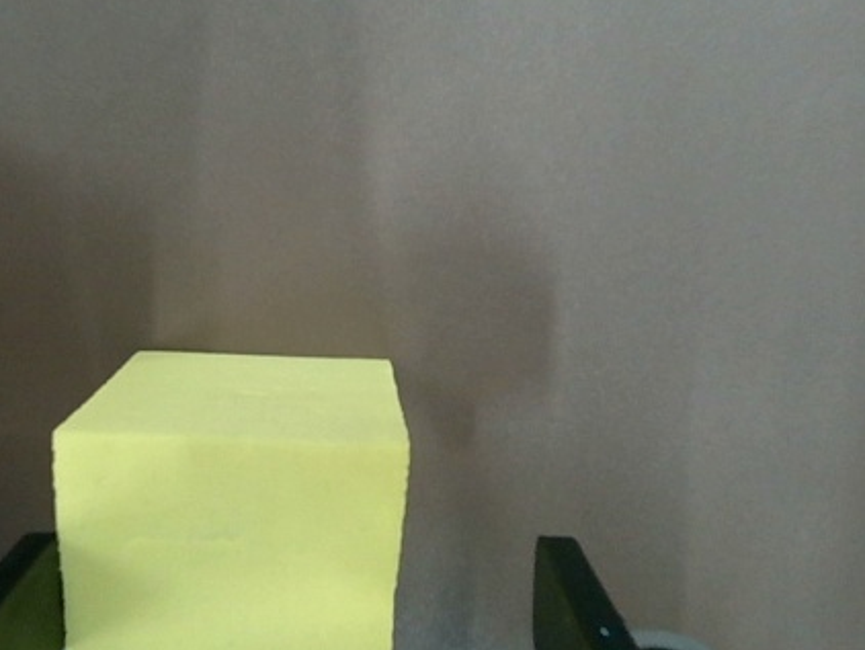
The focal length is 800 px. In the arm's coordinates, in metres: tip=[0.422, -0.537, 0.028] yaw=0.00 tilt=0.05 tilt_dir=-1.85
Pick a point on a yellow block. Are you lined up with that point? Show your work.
Yellow block: at (232, 550)
Going straight down, the gripper lands at: (301, 582)
Gap right in the image ≈ -0.010 m
Gap up in the image ≈ 0.018 m
Image right, in the arm's axes = (cos(yaw), sin(yaw)) = (cos(0.00), sin(0.00)) = (1.000, 0.000)
Image up, in the arm's axes = (-sin(yaw), cos(yaw)) = (0.000, 1.000)
Move = gap right × image right + gap up × image up = -0.010 × (1.000, 0.000) + 0.018 × (0.000, 1.000) = (-0.010, 0.018) m
New position = tip + move = (0.422, -0.537) + (-0.010, 0.018) = (0.412, -0.519) m
Distance to move = √((-0.010)² + 0.018²) = 0.021 m
Lined up (within 0.02 m)? 0.021 ≥ 0.02, so no
